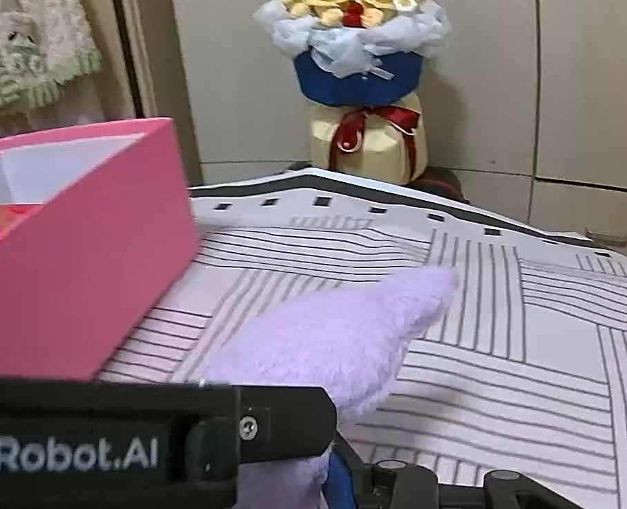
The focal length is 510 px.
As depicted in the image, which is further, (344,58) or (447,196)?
(447,196)

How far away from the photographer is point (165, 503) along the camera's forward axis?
0.210 ft

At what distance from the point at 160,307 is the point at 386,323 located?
0.770 ft

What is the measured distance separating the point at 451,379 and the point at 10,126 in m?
1.275

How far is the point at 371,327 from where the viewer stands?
0.470 ft

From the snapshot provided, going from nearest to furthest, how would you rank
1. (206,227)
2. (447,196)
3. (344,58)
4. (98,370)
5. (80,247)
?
(80,247) → (98,370) → (206,227) → (344,58) → (447,196)

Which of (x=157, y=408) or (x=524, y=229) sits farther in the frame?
(x=524, y=229)

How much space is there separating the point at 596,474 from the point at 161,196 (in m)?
0.312

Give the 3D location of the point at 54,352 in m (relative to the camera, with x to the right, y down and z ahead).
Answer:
(-0.137, 0.050, 0.246)

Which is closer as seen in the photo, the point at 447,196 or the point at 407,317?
the point at 407,317

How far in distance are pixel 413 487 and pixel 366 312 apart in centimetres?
6.3

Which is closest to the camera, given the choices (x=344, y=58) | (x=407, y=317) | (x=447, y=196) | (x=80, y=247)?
(x=407, y=317)

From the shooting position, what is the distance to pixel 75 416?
57 millimetres

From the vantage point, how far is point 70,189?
252mm

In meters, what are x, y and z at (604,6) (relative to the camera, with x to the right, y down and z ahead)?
(0.533, -0.462, 0.748)

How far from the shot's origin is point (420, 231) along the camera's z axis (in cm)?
42.4

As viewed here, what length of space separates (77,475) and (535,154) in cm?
100.8

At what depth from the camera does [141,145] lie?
31.4cm

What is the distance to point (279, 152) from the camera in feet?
3.480

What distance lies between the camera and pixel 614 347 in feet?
0.947

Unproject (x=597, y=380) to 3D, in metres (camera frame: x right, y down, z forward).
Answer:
(0.168, 0.066, 0.263)

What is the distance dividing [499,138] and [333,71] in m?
0.406

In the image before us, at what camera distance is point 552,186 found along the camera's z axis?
942mm
